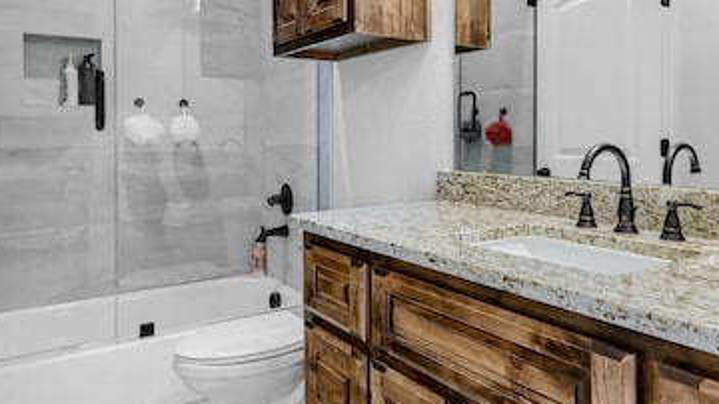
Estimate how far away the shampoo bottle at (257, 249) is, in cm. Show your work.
Opposite edges: (260, 226), (260, 273)
True size ≈ 24.1 cm
Apparent size = 273 − 226 = 47 px
Focal length ≈ 600 px
Distance from the camera = focal length × true size ÷ apparent size = 600 × 24.1 ÷ 47 = 307.7 cm
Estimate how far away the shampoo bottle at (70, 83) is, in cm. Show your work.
Opposite edges: (70, 54), (70, 106)
True size ≈ 24.3 cm
Apparent size = 106 − 54 = 52 px
Distance from the camera = focal length × true size ÷ apparent size = 600 × 24.3 ÷ 52 = 280.4 cm
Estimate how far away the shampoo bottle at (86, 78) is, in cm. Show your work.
Opposite edges: (88, 52), (87, 105)
True size ≈ 24.5 cm
Apparent size = √((88 − 87)² + (105 − 52)²) = 53 px
Distance from the camera = focal length × true size ÷ apparent size = 600 × 24.5 ÷ 53 = 277.4 cm
